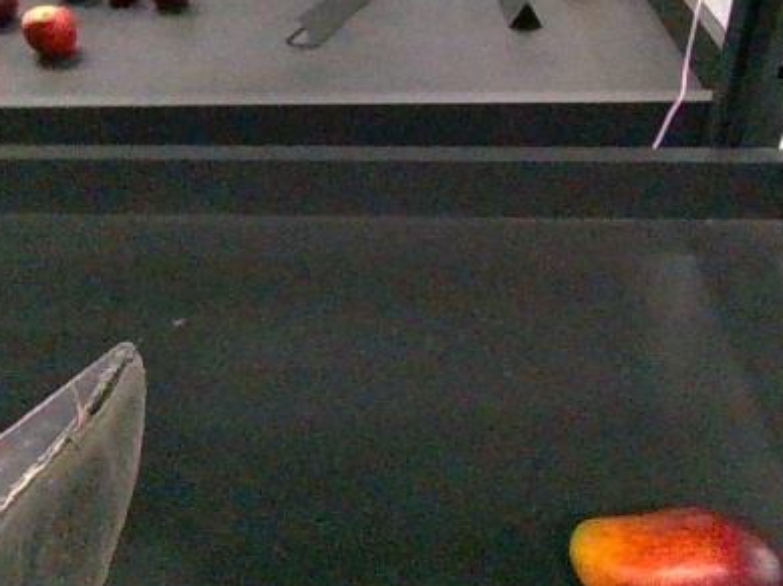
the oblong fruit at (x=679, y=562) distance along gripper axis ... 0.217 metres
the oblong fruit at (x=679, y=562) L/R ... right
